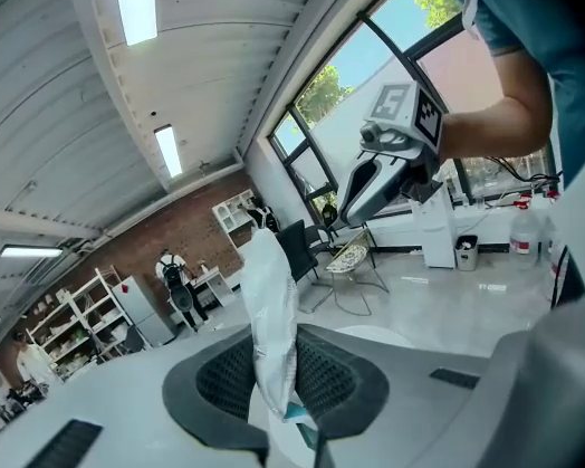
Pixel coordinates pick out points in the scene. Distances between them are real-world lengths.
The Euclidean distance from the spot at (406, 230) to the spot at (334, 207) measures 1.36 metres.
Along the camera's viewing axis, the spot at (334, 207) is 2.94 metres out.
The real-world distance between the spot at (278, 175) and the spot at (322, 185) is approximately 0.89 metres.
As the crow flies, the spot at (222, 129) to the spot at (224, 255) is 2.57 metres.
